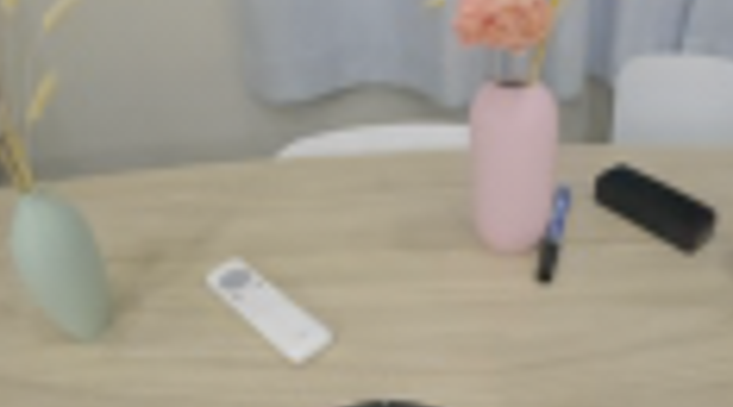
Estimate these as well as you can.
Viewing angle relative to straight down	60 deg
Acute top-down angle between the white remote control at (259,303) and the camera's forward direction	38 deg
